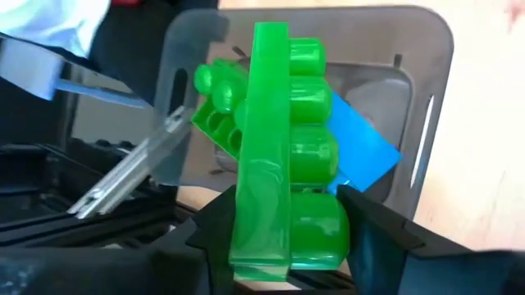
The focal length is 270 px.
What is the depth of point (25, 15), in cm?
58.9
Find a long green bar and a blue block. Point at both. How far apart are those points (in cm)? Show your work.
Long green bar: pixel (259, 251), depth ~ 8.3 cm
Blue block: pixel (369, 156), depth ~ 18.8 cm
Difference in the image plane ~ 8.0 cm
Depth difference = 18.8 - 8.3 = 10.5 cm
Total distance = sqrt(difference in the image plane**2 + depth difference**2) = sqrt(8.0**2 + 10.5**2) = 13.2 cm
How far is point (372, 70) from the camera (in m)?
0.224
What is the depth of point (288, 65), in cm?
12.7
